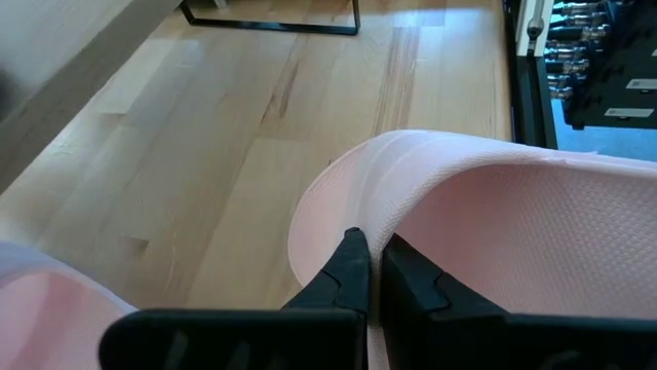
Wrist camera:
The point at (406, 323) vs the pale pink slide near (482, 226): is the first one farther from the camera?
no
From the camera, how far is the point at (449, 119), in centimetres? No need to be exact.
23 centimetres
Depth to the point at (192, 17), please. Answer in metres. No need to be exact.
0.37 metres
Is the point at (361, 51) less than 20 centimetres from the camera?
no
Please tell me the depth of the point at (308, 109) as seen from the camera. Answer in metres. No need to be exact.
0.26 metres
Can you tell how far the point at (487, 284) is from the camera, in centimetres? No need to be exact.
13 centimetres
